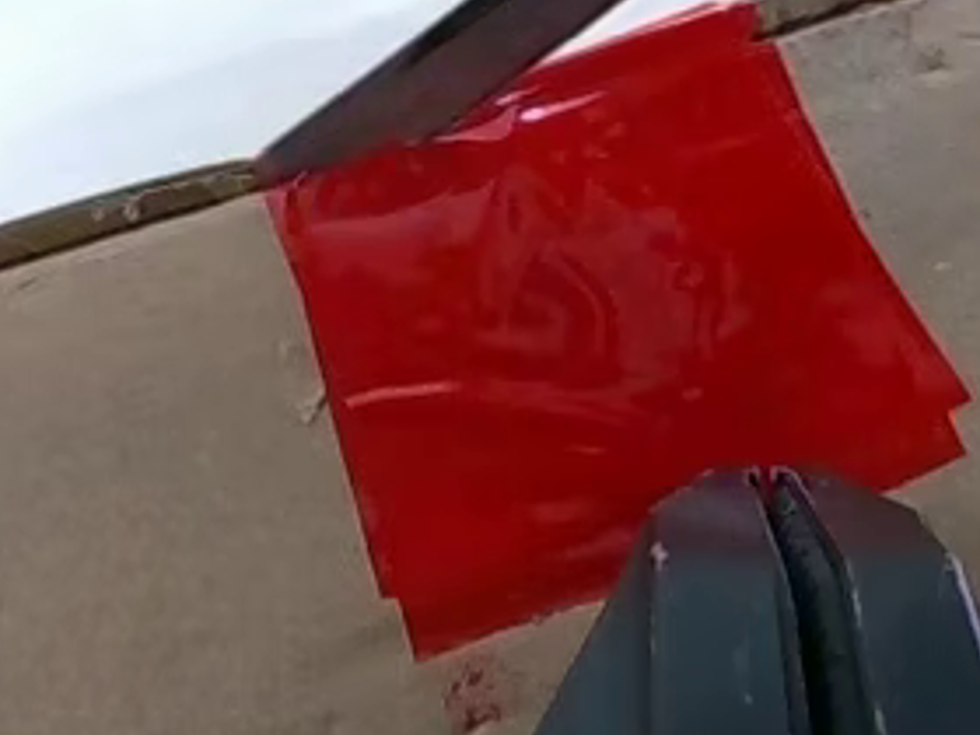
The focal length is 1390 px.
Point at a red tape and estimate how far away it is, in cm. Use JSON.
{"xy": [610, 292], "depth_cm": 12.3}
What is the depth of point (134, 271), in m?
0.127
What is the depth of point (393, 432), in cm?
11.6
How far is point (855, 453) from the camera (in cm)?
11.3
